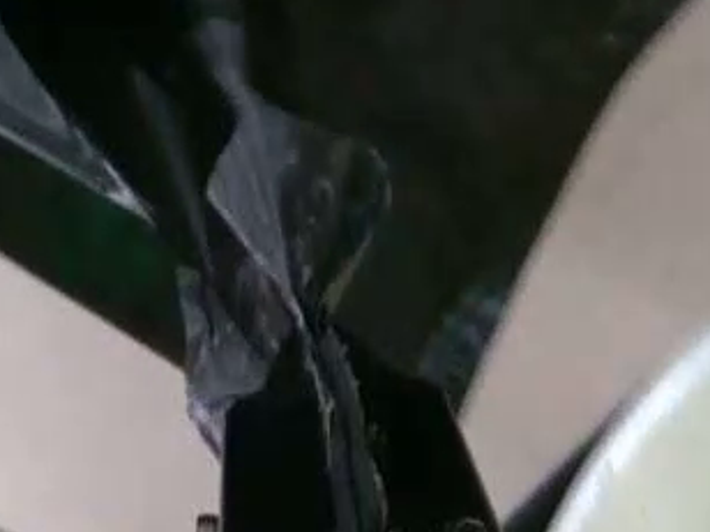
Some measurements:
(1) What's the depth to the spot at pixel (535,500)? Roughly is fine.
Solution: approx. 25in
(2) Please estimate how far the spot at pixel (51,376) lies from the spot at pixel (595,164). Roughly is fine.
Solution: approx. 16in
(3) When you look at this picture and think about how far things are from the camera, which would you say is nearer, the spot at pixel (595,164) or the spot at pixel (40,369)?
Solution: the spot at pixel (595,164)
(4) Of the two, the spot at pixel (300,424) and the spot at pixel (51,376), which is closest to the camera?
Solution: the spot at pixel (300,424)
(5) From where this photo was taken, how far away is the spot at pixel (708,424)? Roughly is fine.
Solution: approx. 10in
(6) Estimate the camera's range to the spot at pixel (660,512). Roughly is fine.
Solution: approx. 10in
